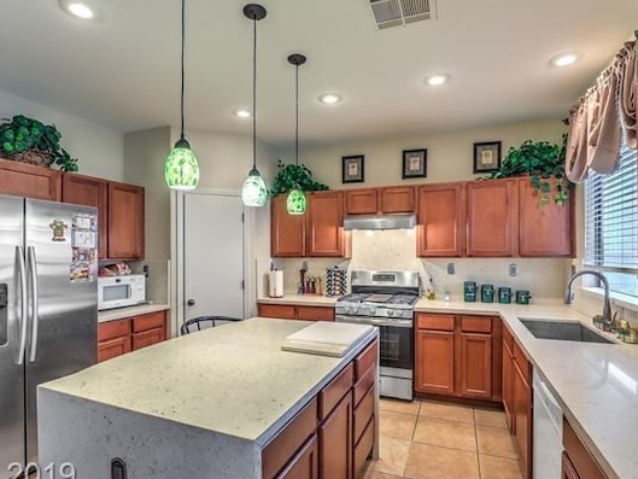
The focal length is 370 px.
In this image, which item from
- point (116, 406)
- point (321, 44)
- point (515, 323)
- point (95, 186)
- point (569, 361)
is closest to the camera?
point (116, 406)

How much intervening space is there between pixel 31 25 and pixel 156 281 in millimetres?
2423

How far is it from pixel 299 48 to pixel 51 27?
145 cm

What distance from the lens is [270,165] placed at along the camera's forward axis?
4.62 metres

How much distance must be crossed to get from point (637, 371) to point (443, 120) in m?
2.68

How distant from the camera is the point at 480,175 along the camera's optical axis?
13.0 feet

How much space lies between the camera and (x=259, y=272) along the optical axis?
433cm

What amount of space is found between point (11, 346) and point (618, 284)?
4213mm

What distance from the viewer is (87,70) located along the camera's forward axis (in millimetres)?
2629

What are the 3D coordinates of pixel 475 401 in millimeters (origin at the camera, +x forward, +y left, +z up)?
(3452, -1470, -1516)

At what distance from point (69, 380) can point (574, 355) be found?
8.00ft

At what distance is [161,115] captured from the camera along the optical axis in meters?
3.51

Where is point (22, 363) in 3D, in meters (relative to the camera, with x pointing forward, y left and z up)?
(2.37, 1.93, -0.81)

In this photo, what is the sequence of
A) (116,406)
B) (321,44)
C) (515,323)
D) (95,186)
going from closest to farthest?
(116,406) → (321,44) → (515,323) → (95,186)

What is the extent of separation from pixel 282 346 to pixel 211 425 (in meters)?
0.88

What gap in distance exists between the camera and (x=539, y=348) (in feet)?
6.80

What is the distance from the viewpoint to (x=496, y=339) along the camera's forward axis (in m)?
3.30

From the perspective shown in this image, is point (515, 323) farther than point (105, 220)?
No

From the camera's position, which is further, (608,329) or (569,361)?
(608,329)

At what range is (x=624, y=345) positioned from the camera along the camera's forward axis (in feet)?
6.90

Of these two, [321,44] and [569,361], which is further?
[321,44]

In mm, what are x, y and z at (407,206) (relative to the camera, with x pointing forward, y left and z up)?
(3940, -943, 349)

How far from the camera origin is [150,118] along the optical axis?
11.8 ft
